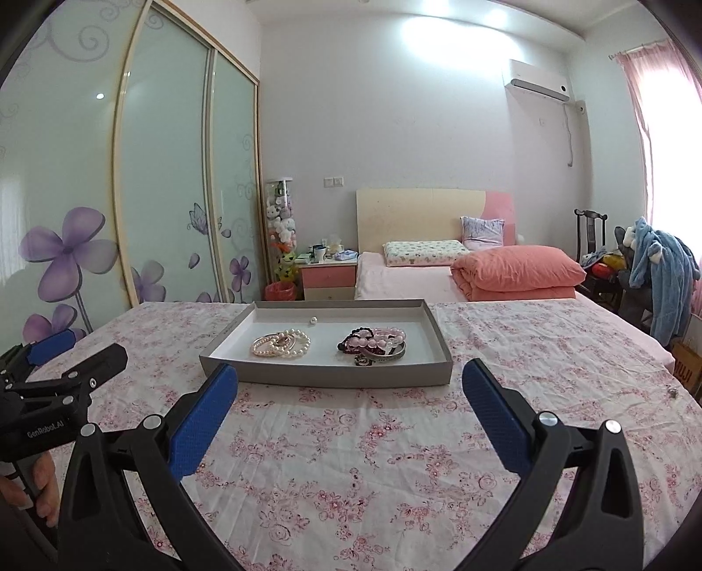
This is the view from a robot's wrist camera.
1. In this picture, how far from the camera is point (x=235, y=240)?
around 189.3 cm
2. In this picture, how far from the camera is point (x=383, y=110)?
around 205.8 cm
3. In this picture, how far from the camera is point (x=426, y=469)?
around 18.7 cm
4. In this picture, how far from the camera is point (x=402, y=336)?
around 38.0 cm
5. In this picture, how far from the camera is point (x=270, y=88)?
around 202.0 cm
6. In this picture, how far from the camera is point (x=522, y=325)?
around 41.2 cm
